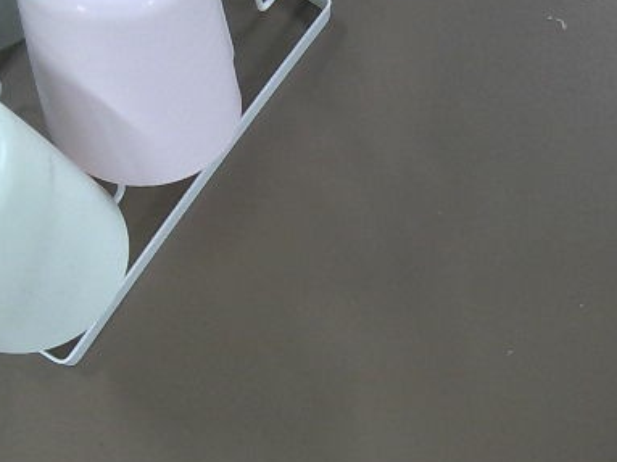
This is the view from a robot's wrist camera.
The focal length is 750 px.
What's the z-distance of the spot at (545,229) from the camera? Roughly is fine.
38 centimetres
Please report the distance between the lens and the spot at (380,24). Roughly is fine.
41 centimetres
Depth estimate for the spot at (316,140), please. Roughly is fine.
39 centimetres
Is the spot at (585,422) nearer than 48 centimetres to the camera or not?
yep
